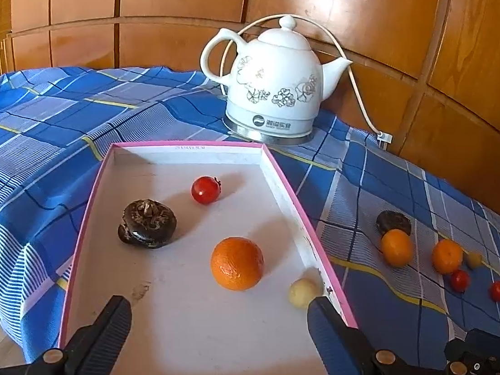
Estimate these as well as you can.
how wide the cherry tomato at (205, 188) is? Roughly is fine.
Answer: The physical width of the cherry tomato at (205, 188) comes out to 3 cm.
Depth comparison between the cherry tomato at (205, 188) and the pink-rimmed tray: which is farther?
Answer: Of the cherry tomato at (205, 188) and the pink-rimmed tray, the more distant from the viewpoint is the cherry tomato.
